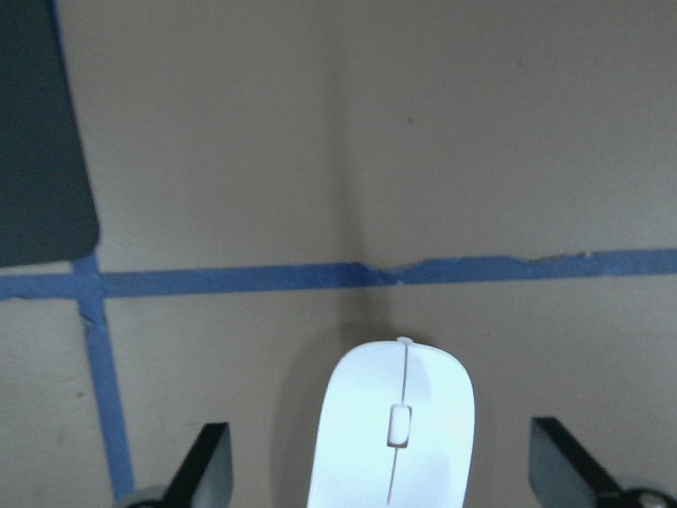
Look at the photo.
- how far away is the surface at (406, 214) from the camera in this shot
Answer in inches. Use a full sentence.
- The camera is separated from the surface at (406, 214) by 7.1 inches.
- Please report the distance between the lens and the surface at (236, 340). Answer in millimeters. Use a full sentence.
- The surface at (236, 340) has a depth from the camera of 192 millimeters.
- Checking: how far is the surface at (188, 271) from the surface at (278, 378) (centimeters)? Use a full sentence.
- The distance from the surface at (188, 271) to the surface at (278, 378) is 5.5 centimeters.
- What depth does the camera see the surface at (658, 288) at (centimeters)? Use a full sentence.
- Along the camera's viewing axis, the surface at (658, 288) is 18.8 centimeters out.
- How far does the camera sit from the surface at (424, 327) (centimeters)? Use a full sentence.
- In this image, the depth of the surface at (424, 327) is roughly 19.1 centimeters.
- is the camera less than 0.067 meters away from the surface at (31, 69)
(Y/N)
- N
